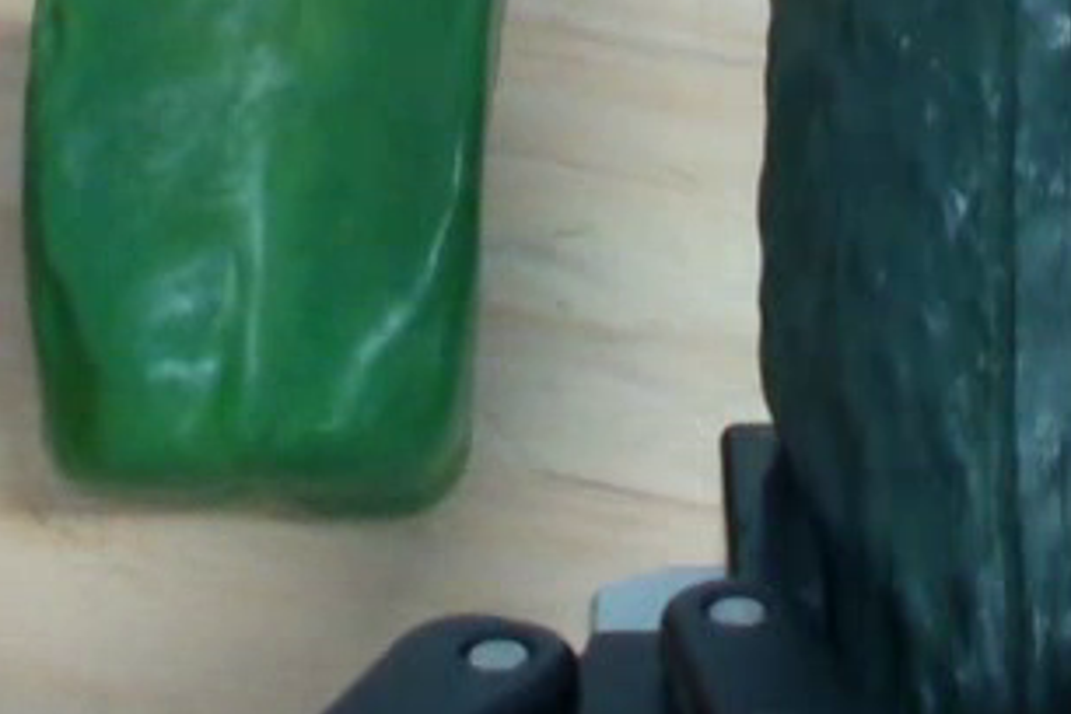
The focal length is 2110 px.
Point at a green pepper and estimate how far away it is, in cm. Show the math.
Pixel: (257, 239)
Edges: (26, 177), (480, 211)
Size in the image = √((480 - 26)² + (211 - 177)²) = 455 px
Physical size ≈ 5.6 cm
Depth = focal length · physical size / size in the image = 2110 · 5.6 / 455 = 26.0 cm
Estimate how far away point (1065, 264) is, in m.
0.162
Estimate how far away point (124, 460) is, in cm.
26.3
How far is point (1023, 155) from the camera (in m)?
0.162
